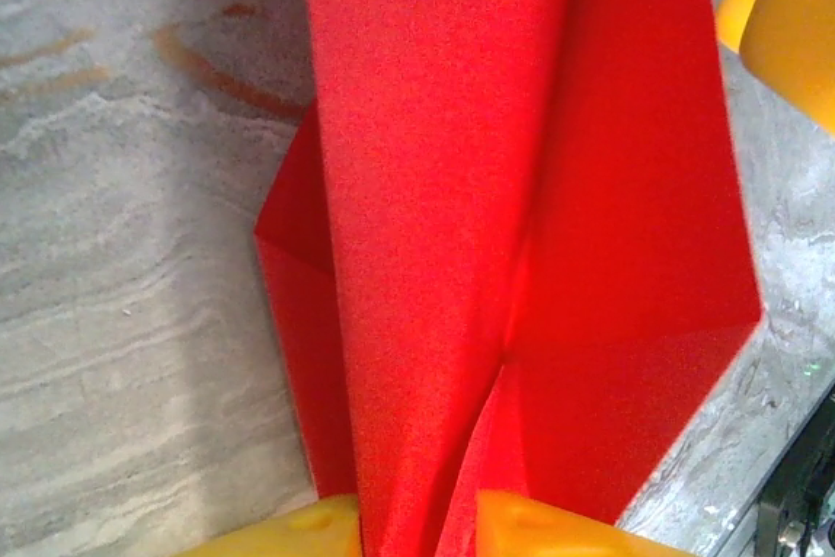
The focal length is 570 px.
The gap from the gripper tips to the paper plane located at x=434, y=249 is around 46 mm.
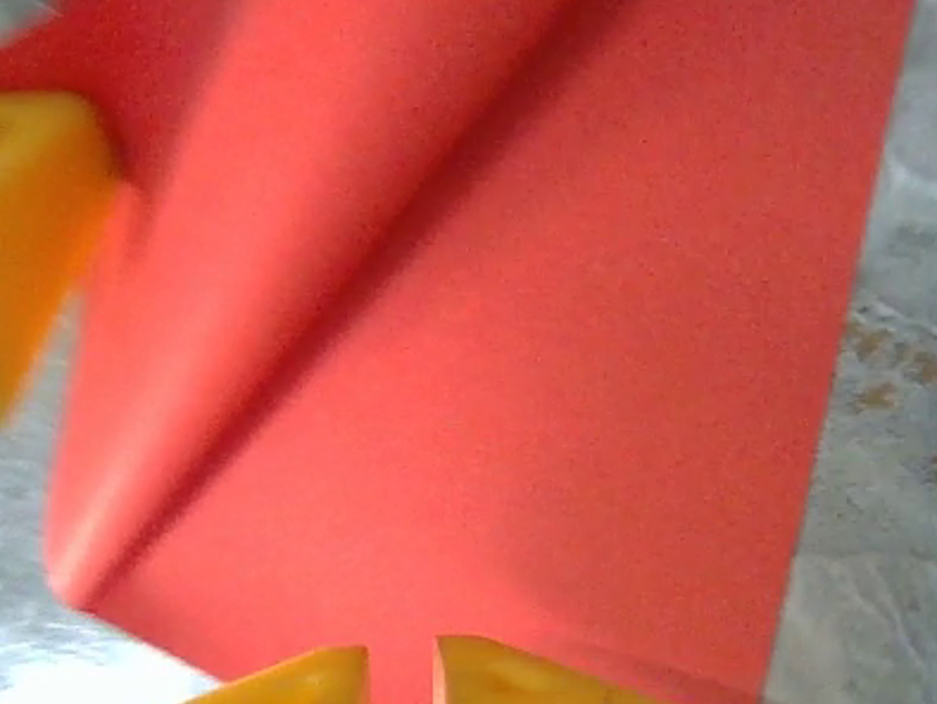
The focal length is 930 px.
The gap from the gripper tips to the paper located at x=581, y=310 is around 42 mm.
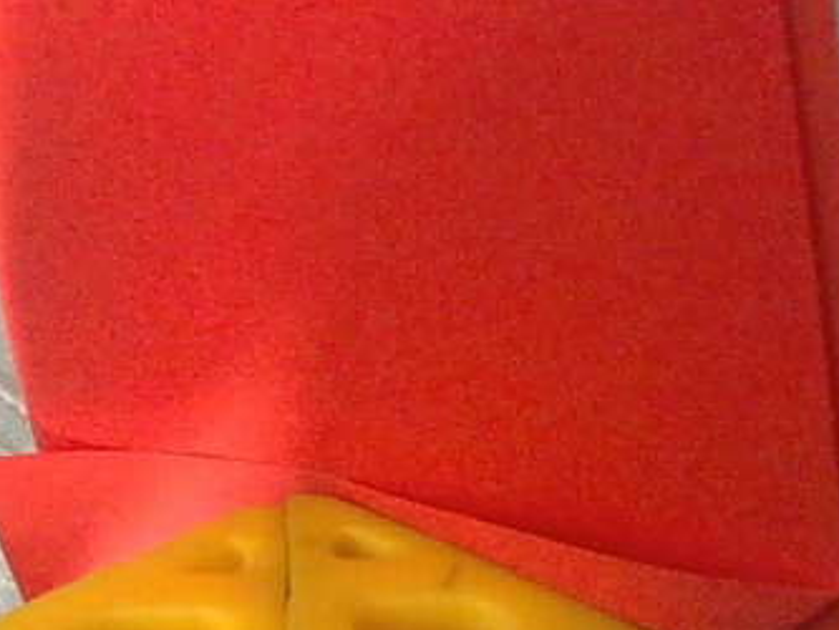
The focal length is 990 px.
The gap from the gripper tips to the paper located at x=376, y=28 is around 51 mm.
